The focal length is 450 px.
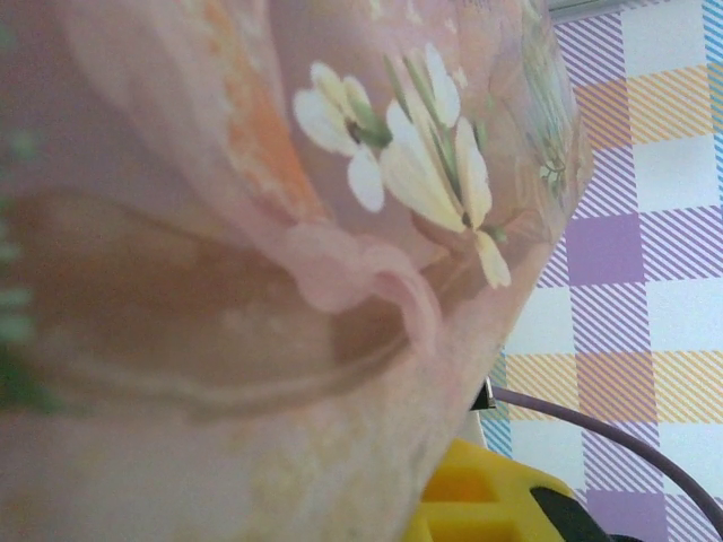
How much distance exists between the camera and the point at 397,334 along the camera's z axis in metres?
0.061

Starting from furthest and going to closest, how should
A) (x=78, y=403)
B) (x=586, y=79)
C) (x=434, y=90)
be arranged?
1. (x=586, y=79)
2. (x=434, y=90)
3. (x=78, y=403)

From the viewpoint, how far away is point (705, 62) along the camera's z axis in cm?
55.4

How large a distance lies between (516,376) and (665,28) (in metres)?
0.494

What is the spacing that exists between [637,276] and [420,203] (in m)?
0.608

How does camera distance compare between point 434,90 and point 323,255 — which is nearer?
point 323,255

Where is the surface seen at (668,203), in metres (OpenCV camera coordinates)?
(0.399, -0.088, 0.559)

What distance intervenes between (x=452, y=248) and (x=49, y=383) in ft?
0.189

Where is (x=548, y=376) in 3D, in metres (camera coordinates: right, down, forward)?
(0.259, 0.140, 0.591)

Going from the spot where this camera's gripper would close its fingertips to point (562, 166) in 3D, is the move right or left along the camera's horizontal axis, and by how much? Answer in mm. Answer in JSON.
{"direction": "right", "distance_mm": 57}

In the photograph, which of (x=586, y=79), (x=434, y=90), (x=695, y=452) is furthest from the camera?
(x=586, y=79)

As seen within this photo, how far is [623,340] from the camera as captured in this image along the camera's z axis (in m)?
0.567

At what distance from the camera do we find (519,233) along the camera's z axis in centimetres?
9.5

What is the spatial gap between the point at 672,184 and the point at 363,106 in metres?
0.644

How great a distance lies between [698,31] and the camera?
0.558 m

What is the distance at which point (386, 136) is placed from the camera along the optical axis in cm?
6.7

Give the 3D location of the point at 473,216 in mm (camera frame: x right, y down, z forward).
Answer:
(22, -10, 82)

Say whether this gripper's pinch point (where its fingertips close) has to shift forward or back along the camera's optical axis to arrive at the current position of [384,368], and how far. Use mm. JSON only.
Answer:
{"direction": "back", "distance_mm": 34}

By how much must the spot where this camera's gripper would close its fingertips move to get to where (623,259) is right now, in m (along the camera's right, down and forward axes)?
(0.347, -0.053, 0.479)

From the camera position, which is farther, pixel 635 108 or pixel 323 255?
pixel 635 108

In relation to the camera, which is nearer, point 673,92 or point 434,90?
point 434,90

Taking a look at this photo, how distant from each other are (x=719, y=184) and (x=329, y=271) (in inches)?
26.65

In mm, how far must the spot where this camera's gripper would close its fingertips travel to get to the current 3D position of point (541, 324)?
564

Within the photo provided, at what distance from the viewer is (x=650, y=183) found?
0.566 meters

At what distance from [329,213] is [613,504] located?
67.7 centimetres

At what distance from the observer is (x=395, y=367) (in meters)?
0.060

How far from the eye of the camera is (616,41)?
23.01 inches
